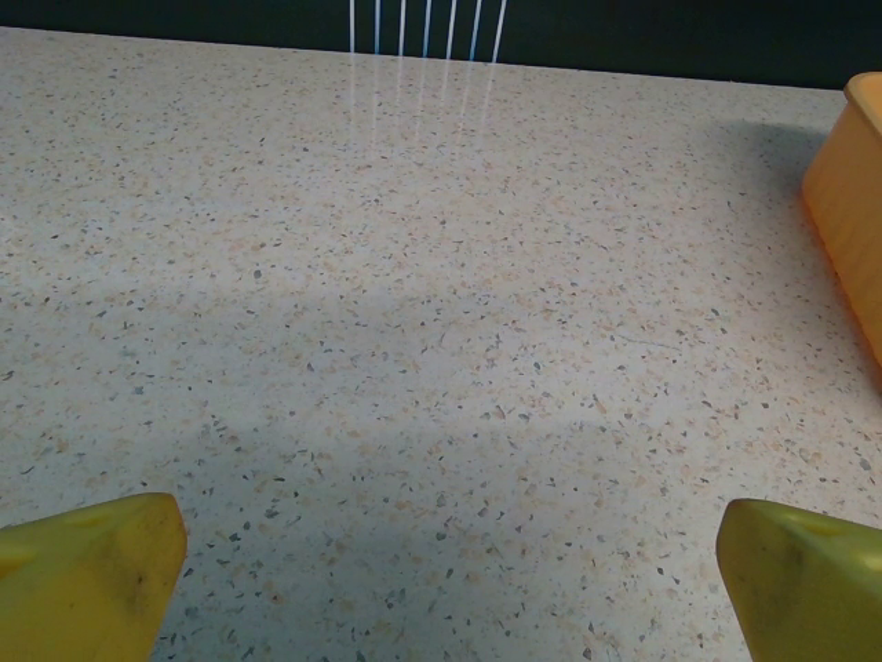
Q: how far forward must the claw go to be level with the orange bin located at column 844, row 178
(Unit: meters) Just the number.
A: 0.221
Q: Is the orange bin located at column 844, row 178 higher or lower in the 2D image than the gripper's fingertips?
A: higher
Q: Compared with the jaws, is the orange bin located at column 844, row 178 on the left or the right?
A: right
